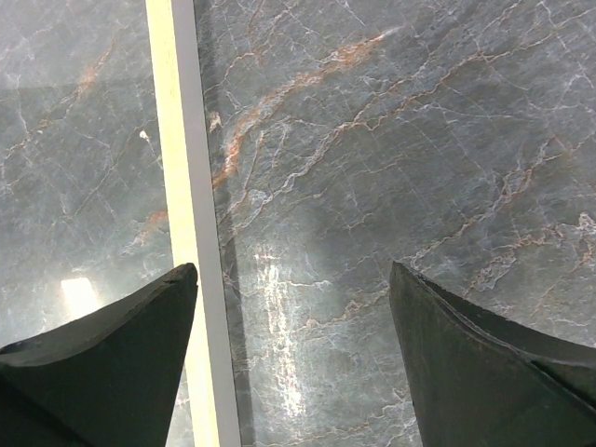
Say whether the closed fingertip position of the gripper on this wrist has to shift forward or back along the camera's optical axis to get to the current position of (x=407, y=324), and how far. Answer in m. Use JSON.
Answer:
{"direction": "back", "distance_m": 0.023}

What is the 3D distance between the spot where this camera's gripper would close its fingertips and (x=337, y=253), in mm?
50

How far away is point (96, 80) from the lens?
0.796 feet

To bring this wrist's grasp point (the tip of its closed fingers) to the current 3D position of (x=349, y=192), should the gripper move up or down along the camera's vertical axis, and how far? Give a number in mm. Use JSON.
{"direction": "up", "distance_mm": 32}

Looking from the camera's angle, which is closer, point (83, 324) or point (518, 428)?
point (518, 428)

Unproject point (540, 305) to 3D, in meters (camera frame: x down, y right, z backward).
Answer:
(0.034, 0.100, -0.165)

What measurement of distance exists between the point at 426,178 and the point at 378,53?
6.1cm

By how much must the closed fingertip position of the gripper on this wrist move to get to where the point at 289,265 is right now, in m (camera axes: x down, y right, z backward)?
(0.004, -0.002, -0.054)

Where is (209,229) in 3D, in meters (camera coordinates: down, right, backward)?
(0.003, -0.047, -0.212)

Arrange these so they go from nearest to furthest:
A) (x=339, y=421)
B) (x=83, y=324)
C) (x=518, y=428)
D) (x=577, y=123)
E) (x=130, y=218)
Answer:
(x=518, y=428) < (x=83, y=324) < (x=577, y=123) < (x=339, y=421) < (x=130, y=218)

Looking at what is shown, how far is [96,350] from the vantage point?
0.075 metres

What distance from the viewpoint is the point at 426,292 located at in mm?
110

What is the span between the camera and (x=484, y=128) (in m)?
0.170

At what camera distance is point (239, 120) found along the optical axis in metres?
0.210

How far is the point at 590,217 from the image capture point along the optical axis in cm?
15.8

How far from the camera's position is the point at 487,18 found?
0.550 feet

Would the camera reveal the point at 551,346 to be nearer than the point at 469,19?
Yes

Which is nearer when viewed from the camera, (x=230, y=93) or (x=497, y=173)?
(x=497, y=173)

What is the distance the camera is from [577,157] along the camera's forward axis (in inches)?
6.26

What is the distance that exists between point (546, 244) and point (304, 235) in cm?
10.4

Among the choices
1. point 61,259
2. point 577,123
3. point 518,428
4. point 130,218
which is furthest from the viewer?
point 61,259

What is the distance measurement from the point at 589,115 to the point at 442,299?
11.2cm

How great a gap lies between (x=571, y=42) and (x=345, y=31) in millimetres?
93

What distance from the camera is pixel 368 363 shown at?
0.192m

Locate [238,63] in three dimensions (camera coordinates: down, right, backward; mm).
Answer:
(-83, -31, -209)

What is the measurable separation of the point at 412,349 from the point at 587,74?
13.0cm

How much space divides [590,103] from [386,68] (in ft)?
0.269
